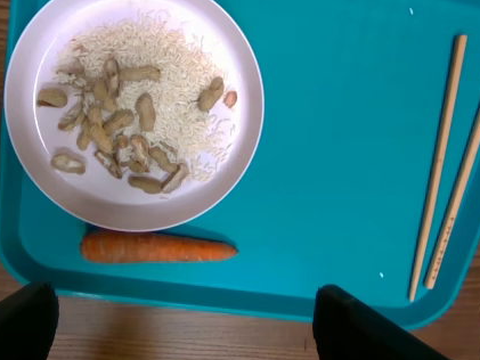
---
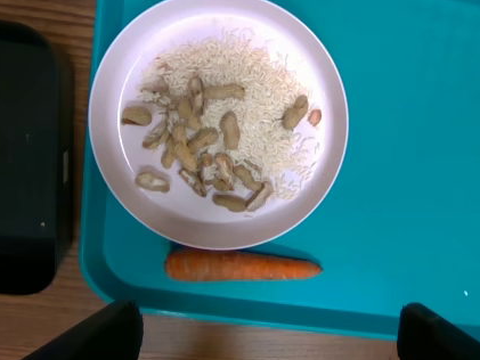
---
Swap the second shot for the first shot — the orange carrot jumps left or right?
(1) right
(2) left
2
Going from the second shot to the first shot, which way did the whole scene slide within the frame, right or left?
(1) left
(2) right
1
